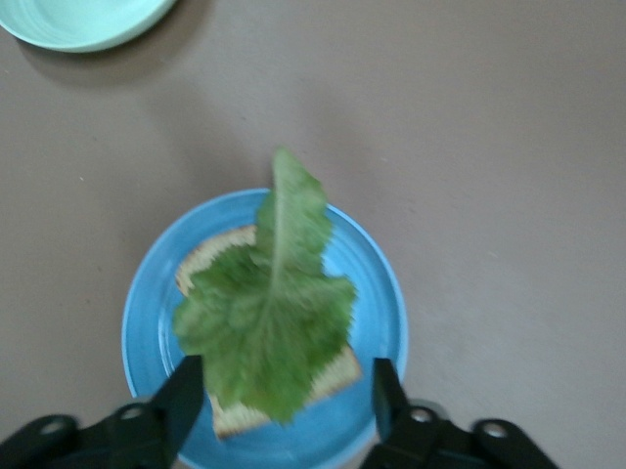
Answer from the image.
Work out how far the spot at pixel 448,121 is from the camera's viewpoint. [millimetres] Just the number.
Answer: 297
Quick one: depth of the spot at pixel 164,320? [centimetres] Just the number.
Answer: 27.3
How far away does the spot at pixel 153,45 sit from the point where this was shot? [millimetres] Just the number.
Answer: 334
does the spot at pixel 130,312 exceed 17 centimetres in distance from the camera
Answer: yes
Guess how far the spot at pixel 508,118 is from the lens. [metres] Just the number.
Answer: 0.293
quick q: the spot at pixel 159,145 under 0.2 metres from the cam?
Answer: no
